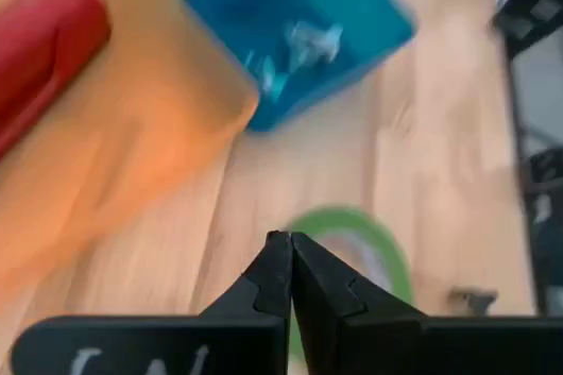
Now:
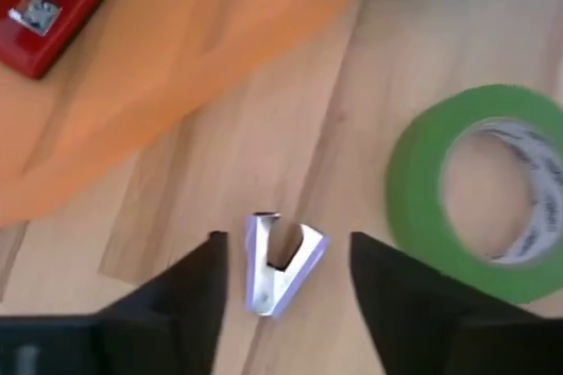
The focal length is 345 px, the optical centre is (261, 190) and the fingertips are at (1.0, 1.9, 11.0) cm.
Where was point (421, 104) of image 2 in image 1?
[284, 217]
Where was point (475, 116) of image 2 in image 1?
[325, 225]
